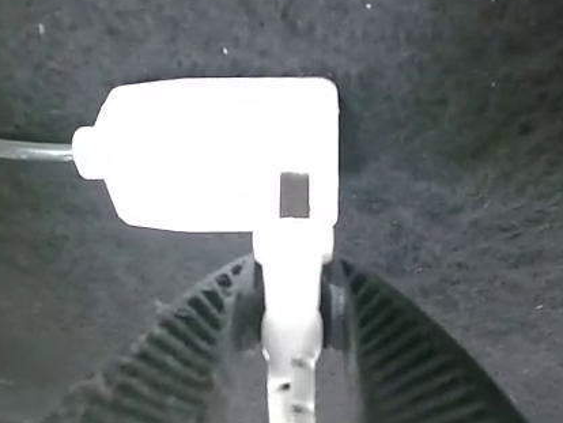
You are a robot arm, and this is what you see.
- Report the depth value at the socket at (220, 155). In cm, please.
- Its depth is about 12.7 cm.
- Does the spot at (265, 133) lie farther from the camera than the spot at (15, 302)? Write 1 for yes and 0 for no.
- 0
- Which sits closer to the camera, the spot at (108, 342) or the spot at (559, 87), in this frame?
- The spot at (559, 87) is nearer the lens.
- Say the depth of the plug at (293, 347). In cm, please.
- About 12.8 cm from the camera.
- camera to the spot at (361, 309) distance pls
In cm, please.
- 11.4 cm from the camera.
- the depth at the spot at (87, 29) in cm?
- Maybe 12.3 cm.
